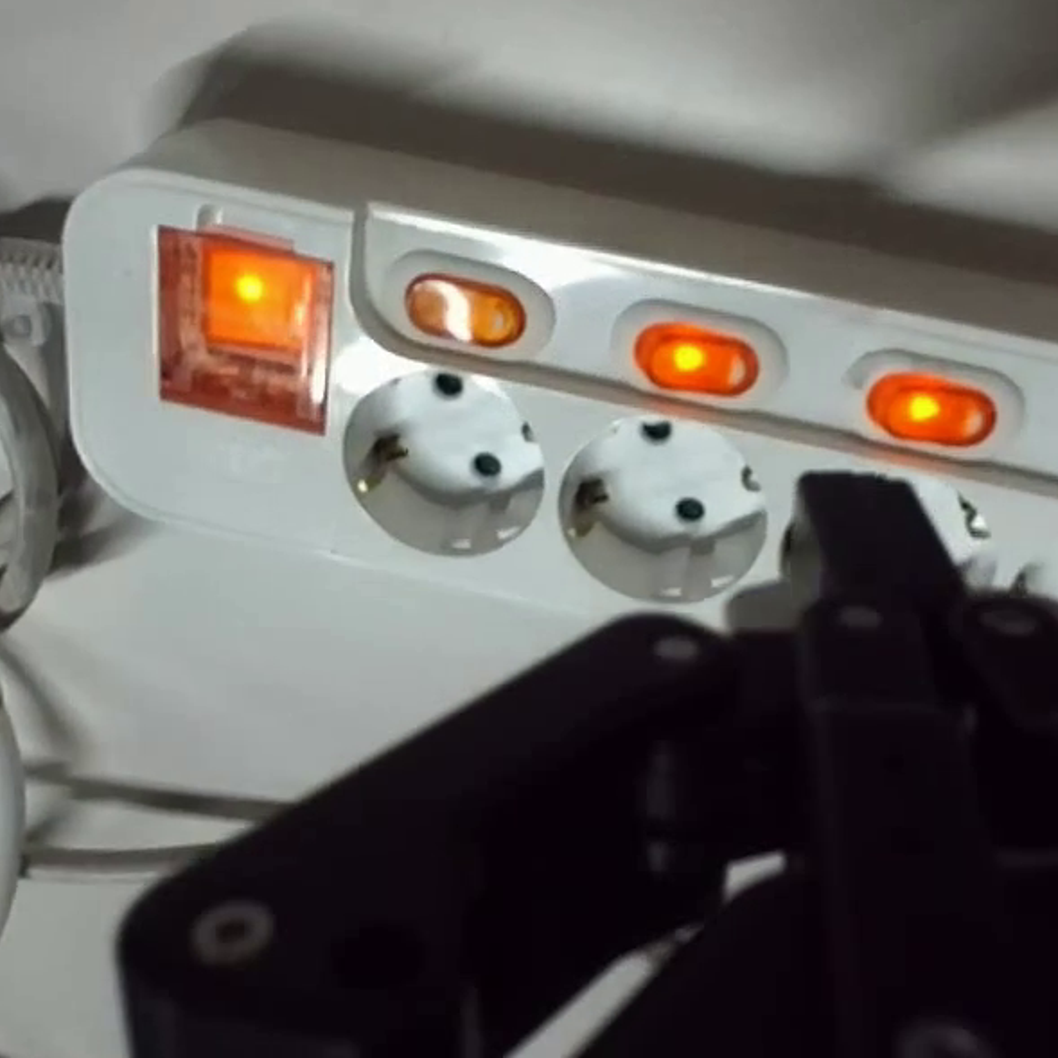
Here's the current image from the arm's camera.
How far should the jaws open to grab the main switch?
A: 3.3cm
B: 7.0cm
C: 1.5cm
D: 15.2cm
A
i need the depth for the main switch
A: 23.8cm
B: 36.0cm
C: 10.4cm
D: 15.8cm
A
